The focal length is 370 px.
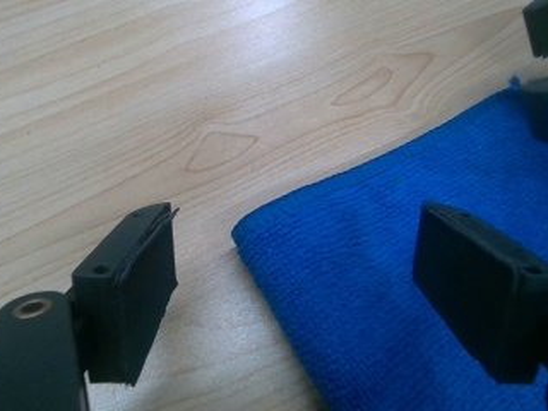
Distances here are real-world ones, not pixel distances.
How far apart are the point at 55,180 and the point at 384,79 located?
144 millimetres

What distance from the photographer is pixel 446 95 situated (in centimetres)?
16.9

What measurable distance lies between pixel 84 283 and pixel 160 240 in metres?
0.023

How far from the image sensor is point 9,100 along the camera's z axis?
14.7 cm

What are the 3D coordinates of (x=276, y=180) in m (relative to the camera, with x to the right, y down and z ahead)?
(0.001, -0.009, 0.141)

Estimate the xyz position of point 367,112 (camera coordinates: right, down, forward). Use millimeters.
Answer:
(39, -40, 160)

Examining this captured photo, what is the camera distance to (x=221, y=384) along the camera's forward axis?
4.22 inches

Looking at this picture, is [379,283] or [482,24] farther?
[482,24]

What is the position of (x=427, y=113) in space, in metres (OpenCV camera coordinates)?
(0.066, -0.039, 0.163)

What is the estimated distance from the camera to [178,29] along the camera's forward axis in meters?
0.175

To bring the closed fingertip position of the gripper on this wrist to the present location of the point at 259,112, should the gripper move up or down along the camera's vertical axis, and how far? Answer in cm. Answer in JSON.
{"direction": "up", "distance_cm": 4.6}

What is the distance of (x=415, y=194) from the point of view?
12.0 centimetres

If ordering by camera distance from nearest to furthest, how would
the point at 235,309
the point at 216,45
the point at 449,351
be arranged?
the point at 449,351, the point at 235,309, the point at 216,45

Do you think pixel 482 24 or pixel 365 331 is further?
pixel 482 24

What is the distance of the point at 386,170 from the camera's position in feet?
0.416

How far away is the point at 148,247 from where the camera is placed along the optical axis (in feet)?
0.255

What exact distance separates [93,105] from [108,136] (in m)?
0.018

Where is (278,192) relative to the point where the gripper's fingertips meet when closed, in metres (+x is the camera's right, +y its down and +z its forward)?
(-0.002, -0.012, 0.025)

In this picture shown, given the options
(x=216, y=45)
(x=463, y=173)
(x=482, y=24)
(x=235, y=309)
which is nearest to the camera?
(x=235, y=309)

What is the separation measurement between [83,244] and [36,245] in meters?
0.015

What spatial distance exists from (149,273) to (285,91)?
0.360ft

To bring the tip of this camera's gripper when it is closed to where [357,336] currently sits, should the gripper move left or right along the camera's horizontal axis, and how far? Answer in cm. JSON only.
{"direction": "right", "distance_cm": 2.0}

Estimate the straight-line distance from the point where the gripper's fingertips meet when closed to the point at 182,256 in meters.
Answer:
0.037

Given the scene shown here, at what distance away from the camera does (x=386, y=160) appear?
0.132 meters

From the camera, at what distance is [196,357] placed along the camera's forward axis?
110 millimetres

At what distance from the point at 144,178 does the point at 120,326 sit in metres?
0.080

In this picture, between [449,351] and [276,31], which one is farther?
[276,31]
